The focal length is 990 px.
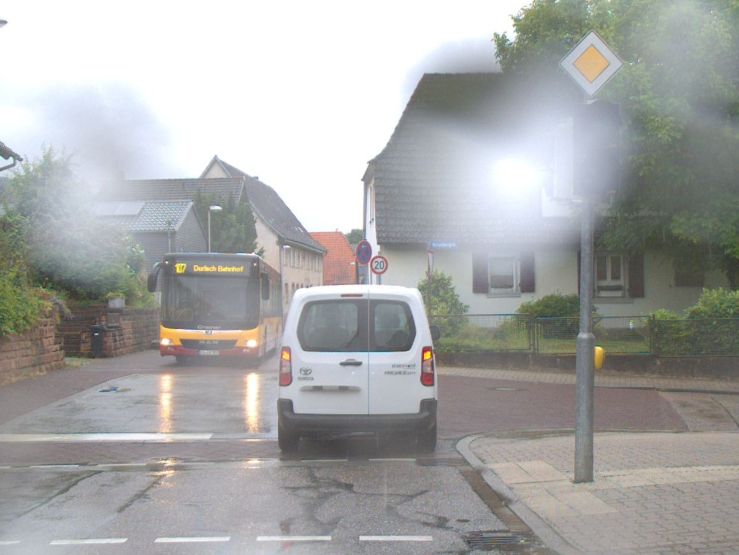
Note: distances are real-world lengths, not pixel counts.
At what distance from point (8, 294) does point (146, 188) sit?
46902mm

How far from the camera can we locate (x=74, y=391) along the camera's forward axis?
1707 cm

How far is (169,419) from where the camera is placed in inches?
540

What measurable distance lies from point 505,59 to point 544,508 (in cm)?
372

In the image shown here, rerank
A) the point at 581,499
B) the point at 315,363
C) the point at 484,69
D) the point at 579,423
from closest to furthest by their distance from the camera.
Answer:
the point at 581,499 < the point at 484,69 < the point at 315,363 < the point at 579,423

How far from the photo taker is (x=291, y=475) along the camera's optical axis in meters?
10.1

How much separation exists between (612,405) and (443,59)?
926 cm

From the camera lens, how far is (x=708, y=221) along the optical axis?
2617cm

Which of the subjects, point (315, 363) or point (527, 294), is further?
point (527, 294)

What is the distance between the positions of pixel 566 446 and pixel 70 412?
24.3ft

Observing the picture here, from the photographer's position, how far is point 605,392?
725 inches

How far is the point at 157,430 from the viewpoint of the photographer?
12813 mm

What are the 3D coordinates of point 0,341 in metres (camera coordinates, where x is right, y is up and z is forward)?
(-7.08, -1.16, 18.99)

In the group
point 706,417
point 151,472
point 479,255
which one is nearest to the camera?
point 151,472

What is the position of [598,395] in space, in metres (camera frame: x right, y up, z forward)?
(4.12, -2.02, 17.68)

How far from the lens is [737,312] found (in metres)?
21.7

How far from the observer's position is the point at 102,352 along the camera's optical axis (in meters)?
28.9

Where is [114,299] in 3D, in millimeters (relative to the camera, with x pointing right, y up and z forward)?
(-8571, -725, 33373)

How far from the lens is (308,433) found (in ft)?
34.5

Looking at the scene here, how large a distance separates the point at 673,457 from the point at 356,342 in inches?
134

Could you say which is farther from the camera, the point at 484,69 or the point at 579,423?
the point at 579,423

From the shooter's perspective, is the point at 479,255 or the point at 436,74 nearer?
the point at 436,74

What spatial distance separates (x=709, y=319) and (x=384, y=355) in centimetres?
1346
